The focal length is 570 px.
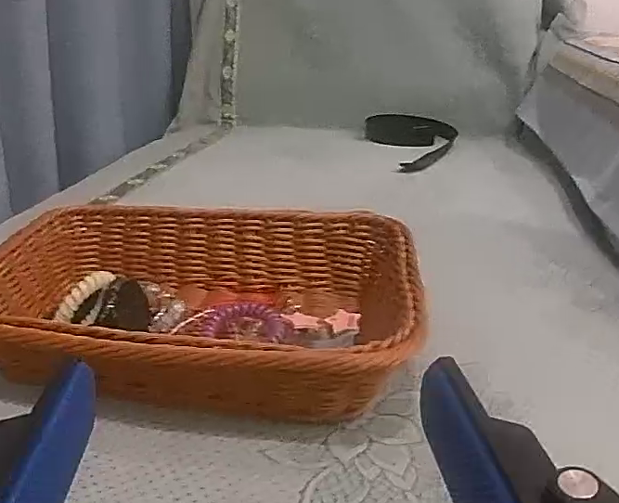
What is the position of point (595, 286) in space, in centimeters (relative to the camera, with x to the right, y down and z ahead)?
(27.0, 3.5, 49.1)

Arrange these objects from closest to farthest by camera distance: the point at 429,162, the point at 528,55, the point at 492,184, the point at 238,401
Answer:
the point at 238,401 → the point at 492,184 → the point at 429,162 → the point at 528,55

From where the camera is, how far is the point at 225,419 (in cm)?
31.1

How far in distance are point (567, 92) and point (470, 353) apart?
0.709 metres

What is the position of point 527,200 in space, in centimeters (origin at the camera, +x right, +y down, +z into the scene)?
(29.4, -6.5, 72.8)

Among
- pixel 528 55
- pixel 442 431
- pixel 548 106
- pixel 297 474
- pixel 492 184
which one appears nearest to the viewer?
pixel 442 431

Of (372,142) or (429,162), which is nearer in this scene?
(429,162)

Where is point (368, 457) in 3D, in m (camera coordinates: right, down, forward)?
(0.032, 0.108, 0.285)

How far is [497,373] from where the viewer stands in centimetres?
35.4

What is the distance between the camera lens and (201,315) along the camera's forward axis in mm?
362

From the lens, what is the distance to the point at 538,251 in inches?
21.82

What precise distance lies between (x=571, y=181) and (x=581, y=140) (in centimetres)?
6.6

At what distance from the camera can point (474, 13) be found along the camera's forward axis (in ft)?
3.636

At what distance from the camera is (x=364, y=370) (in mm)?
264

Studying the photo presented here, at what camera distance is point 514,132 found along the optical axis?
3.676 ft

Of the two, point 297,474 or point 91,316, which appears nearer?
point 297,474

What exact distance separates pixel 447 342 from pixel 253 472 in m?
0.175

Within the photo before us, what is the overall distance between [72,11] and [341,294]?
0.737 meters

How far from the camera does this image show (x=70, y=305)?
313 millimetres

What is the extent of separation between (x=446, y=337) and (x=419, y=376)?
5.6 centimetres

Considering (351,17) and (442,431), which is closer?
(442,431)

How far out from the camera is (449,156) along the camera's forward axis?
0.933 m

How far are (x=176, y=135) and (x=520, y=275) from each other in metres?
0.835
